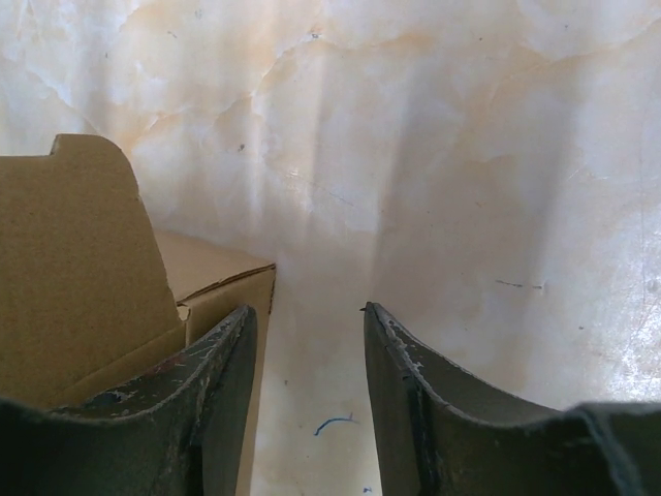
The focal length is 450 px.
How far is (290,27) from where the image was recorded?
147mm

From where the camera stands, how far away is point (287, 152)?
15.5cm

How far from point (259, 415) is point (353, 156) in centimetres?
11.2

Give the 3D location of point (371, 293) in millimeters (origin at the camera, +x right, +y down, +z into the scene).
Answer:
(14, 15, 151)

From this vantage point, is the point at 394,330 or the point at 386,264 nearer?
the point at 394,330

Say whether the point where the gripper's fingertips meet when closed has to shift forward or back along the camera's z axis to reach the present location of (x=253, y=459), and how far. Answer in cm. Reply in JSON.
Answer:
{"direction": "forward", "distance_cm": 3.9}

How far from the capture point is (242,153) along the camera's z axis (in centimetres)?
16.4

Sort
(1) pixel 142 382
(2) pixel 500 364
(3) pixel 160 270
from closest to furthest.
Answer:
(1) pixel 142 382
(3) pixel 160 270
(2) pixel 500 364

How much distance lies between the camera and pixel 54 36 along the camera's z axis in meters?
0.196

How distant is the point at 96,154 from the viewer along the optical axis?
0.094 metres

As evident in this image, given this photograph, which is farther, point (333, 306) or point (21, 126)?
point (21, 126)

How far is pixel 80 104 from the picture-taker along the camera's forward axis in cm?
19.6

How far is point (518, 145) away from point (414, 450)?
0.289 ft

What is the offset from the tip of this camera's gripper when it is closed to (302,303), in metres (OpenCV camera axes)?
(-0.004, -0.001, 0.015)

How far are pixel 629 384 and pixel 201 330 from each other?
0.119 metres

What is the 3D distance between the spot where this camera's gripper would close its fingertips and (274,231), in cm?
3.4

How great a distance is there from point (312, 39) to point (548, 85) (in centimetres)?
7.3

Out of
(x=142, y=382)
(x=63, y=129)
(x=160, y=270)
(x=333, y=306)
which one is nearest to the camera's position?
(x=142, y=382)

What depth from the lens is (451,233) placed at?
0.445ft

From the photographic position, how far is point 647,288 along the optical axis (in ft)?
0.382

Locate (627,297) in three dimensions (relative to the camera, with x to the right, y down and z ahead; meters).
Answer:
(0.079, 0.013, 0.119)

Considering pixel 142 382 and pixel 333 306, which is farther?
pixel 333 306

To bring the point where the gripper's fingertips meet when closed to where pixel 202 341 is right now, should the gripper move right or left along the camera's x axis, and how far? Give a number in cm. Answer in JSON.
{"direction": "left", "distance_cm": 2.3}

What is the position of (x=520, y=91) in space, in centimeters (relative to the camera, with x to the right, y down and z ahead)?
(5.1, -4.2, 12.1)

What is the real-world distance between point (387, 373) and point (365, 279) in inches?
2.07

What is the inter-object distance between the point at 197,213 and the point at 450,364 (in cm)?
12.0

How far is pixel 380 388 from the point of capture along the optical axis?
111 mm
